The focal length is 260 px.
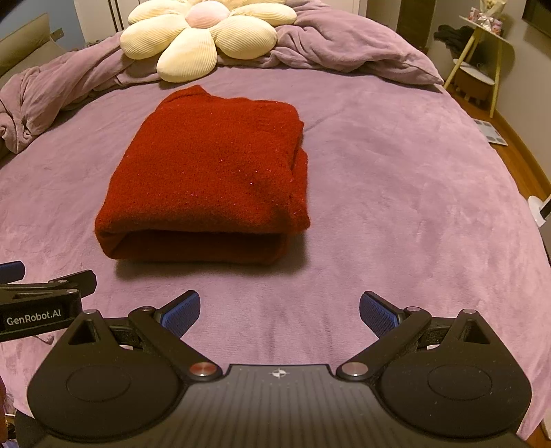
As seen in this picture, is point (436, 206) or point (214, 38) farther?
point (214, 38)

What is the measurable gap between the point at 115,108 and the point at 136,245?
0.521 metres

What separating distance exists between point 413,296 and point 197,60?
672 mm

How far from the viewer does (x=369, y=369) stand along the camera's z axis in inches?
2.21

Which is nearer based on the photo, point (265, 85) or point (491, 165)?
point (491, 165)

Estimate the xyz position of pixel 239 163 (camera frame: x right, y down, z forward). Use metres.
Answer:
(-0.036, -0.066, 0.230)

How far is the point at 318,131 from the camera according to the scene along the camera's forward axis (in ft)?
1.281

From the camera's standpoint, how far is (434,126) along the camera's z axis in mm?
397

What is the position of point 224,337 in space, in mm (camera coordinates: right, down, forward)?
(-51, 96, 226)

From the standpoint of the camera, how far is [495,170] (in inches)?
13.25

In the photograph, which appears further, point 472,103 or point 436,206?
point 472,103

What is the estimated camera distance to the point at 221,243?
246 millimetres

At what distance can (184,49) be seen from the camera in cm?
50.3

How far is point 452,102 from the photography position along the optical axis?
0.468 m

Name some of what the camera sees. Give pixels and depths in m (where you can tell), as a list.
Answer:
- rumpled duvet (344, 45): 0.473 m
- flower cushion (203, 38): 0.517 m
- side table (497, 38)
- purple velvety bed (396, 193): 0.309 m
- folded dark-red fuzzy knit sweater (210, 172): 0.226 m

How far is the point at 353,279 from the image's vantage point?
253mm

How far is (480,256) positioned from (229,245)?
303 millimetres

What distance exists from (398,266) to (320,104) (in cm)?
33.6
